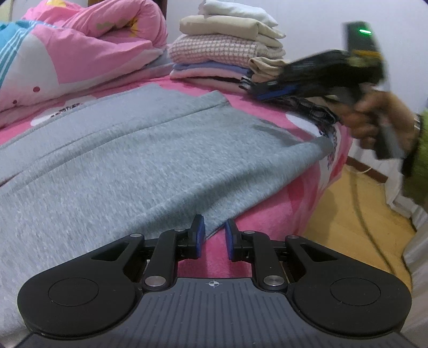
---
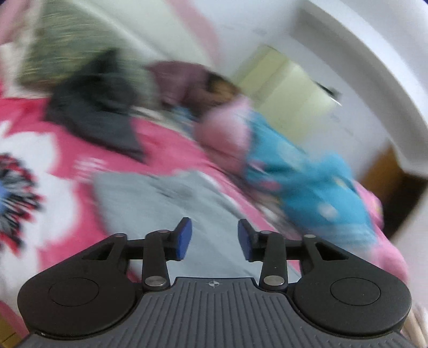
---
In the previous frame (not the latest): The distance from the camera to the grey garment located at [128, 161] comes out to 21.3cm.
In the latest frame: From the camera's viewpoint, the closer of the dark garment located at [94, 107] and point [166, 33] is the dark garment located at [94, 107].
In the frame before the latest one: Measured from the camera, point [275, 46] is 47.5cm away.
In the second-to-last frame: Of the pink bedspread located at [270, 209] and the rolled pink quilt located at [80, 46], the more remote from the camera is the rolled pink quilt.
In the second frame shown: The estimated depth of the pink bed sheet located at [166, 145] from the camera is 59.7cm.
